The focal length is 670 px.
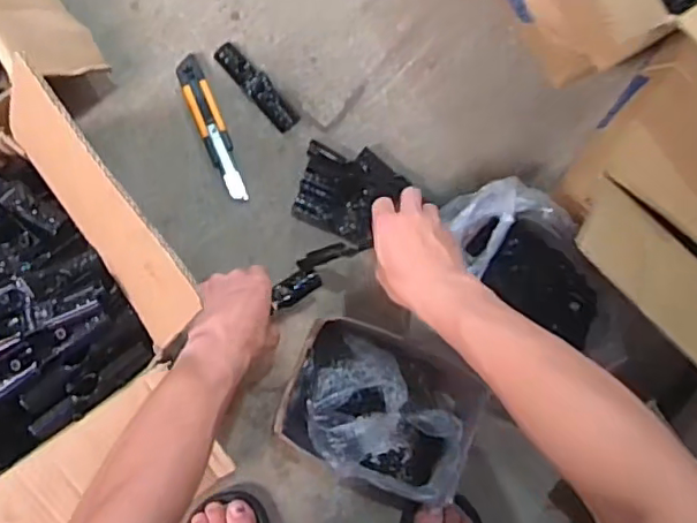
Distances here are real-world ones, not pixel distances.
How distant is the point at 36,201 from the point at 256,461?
0.383 m

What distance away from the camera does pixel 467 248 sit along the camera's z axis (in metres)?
0.746

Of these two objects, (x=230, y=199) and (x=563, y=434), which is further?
(x=230, y=199)

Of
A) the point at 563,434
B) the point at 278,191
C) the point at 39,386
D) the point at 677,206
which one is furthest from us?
the point at 278,191

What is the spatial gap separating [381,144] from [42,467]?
1.730 feet

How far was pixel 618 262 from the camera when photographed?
654 millimetres

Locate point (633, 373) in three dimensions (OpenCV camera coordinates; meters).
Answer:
(0.328, 0.130, 0.785)

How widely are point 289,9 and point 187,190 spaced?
271 mm

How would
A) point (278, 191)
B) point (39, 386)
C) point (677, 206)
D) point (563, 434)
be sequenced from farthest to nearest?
point (278, 191), point (677, 206), point (39, 386), point (563, 434)

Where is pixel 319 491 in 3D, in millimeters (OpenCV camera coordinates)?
(-34, 271, 783)

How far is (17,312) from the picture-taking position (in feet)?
1.963

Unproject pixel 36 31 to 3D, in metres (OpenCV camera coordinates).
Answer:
(-0.332, -0.244, 0.698)

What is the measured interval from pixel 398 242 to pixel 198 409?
23.3 cm

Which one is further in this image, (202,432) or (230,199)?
(230,199)

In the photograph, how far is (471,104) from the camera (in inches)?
34.39

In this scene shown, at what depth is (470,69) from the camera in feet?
2.868

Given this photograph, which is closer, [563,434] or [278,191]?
[563,434]

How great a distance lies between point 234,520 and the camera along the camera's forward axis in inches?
28.73

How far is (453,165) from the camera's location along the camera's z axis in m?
0.865

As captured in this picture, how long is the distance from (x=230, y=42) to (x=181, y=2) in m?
0.079

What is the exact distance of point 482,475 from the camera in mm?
802

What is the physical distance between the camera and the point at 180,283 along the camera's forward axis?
0.547 m

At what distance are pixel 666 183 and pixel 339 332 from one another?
391mm
